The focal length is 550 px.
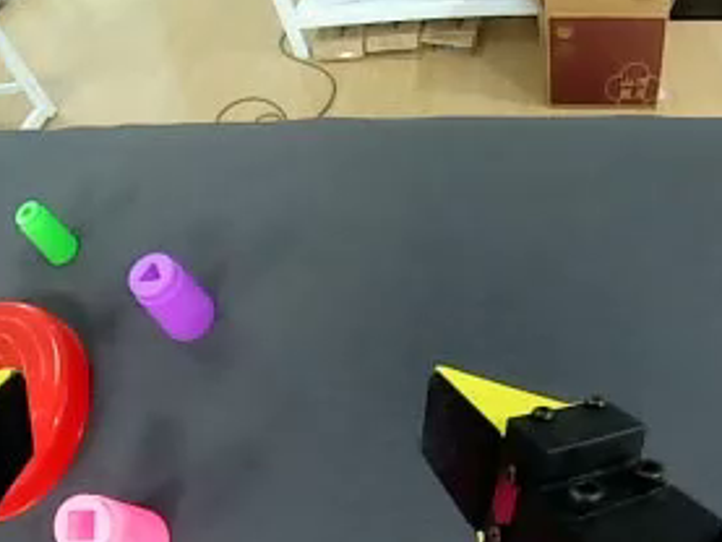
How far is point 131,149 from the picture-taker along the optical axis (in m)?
0.461

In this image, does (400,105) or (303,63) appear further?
(303,63)

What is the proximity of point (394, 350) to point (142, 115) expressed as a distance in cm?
176.8

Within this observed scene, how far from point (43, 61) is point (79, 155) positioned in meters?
2.420

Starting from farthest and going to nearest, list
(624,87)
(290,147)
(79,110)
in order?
(79,110)
(624,87)
(290,147)

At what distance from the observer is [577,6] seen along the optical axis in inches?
43.73

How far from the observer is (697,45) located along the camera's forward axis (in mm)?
1399

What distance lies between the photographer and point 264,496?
0.896 ft

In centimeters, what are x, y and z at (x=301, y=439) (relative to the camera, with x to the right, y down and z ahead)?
(-2.9, 9.1, 28.9)

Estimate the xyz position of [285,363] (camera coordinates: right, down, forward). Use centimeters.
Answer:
(-4.2, 5.4, 31.6)

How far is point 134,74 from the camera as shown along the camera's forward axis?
196.7cm

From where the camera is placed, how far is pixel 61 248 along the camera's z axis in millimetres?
386

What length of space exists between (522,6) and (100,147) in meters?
1.345

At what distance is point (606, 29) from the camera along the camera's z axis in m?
1.133

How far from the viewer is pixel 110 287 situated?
0.377m

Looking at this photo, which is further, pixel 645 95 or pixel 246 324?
pixel 645 95

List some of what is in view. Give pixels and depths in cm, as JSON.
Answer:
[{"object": "pink cylinder", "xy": [110, 532], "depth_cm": 21.9}]

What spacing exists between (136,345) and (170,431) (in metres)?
0.071
